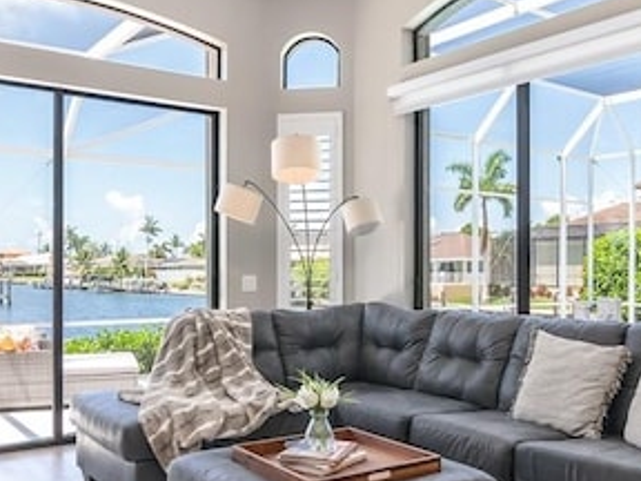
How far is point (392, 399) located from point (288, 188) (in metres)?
2.28

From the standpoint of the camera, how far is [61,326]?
16.1 ft

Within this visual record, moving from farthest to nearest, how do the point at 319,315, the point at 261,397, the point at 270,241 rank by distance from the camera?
1. the point at 270,241
2. the point at 319,315
3. the point at 261,397

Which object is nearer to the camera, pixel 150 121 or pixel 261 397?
pixel 261 397

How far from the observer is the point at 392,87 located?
522 centimetres

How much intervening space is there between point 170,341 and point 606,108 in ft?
10.4

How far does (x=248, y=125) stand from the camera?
5.65 meters

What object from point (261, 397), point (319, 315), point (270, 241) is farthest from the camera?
point (270, 241)

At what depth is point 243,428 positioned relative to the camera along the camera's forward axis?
3.56 meters

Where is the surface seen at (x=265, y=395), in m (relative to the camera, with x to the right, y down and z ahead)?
(-0.31, 0.87, 3.83)

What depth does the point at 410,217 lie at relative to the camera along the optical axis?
525 centimetres

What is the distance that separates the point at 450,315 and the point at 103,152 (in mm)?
2799

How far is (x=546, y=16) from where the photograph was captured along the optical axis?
4.36 metres

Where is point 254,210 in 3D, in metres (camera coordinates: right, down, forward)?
(-0.46, -0.20, 4.82)

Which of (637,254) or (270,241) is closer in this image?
(637,254)

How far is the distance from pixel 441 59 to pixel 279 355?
7.72ft

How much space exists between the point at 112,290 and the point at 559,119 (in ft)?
11.2

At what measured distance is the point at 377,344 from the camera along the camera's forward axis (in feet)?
15.4

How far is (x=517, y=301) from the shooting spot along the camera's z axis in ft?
15.0

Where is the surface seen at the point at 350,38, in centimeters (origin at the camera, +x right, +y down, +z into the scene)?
(24, -163, 567)

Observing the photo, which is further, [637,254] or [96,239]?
[96,239]

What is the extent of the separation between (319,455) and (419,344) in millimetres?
1980

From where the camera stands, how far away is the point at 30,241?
480 centimetres
